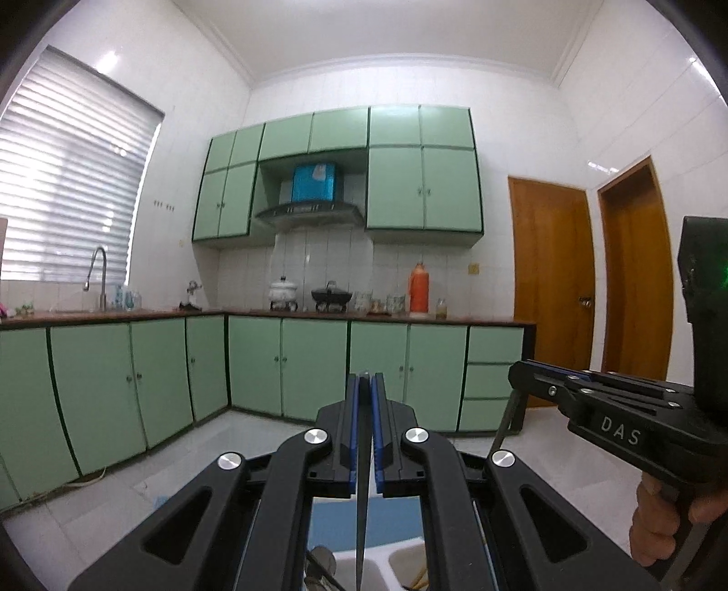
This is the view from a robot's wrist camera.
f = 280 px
| the surface at (x=301, y=95) camera distance | 2.31 m |
| the surface at (x=270, y=438) distance from viewpoint | 1.56 m |
| the surface at (x=427, y=175) distance from viewpoint | 1.70 m |
| the surface at (x=221, y=298) depth | 2.47 m |
